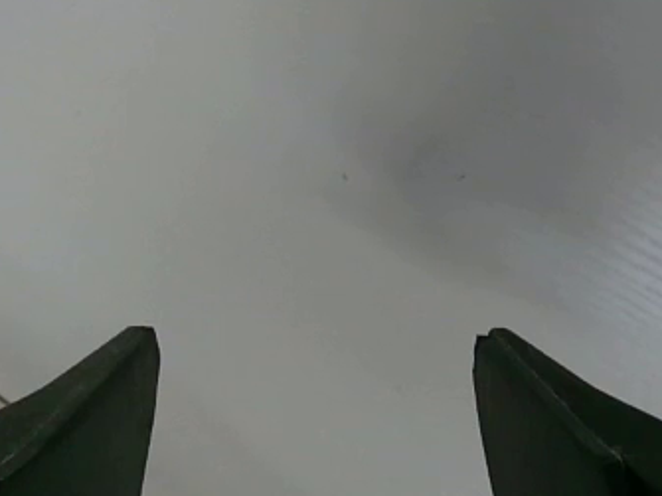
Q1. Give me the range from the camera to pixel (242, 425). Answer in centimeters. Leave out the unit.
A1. 34.7

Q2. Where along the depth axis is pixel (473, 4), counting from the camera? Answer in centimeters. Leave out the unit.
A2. 22.2

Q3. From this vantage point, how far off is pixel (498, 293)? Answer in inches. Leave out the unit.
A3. 10.2

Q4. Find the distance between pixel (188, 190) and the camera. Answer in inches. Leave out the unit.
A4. 11.8

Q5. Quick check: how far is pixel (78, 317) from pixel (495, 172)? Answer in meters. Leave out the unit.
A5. 0.218

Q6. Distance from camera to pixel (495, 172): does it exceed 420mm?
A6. No

